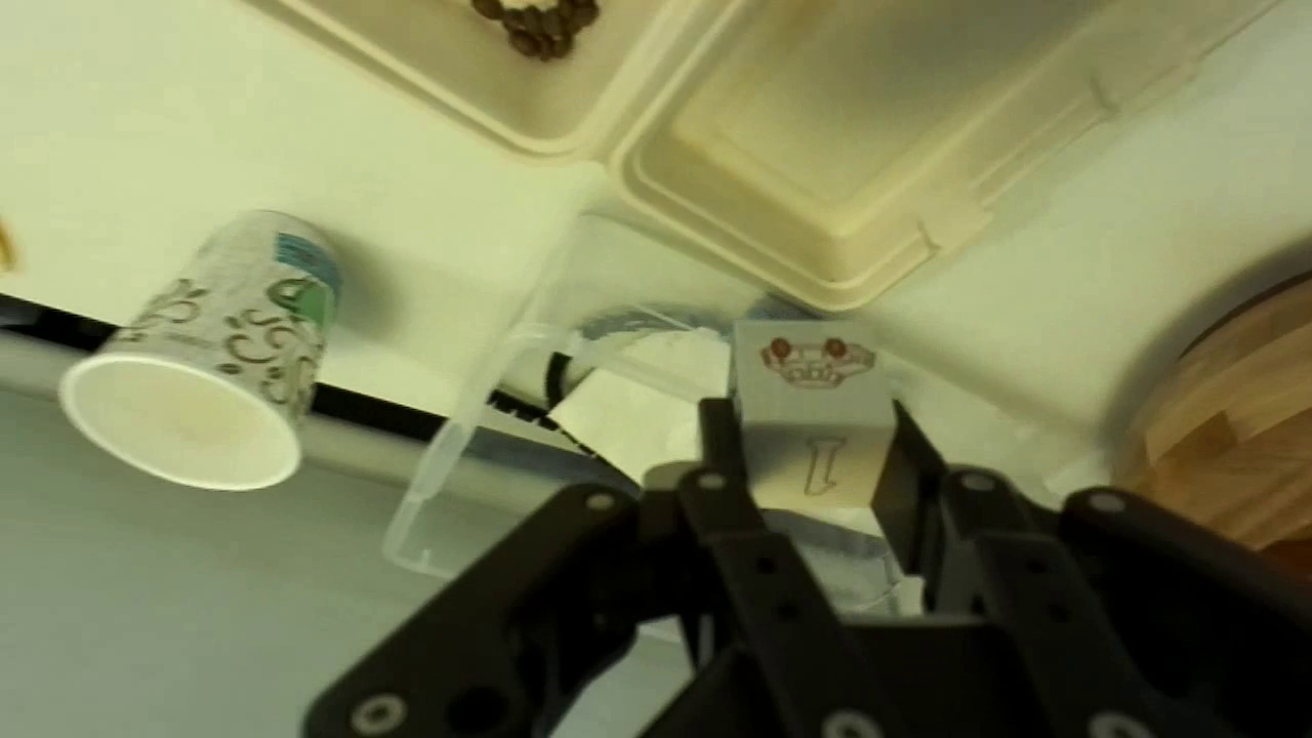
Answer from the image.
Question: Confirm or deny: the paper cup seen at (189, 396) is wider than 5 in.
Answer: nope

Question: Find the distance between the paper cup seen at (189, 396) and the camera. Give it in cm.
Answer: approximately 32.5 cm

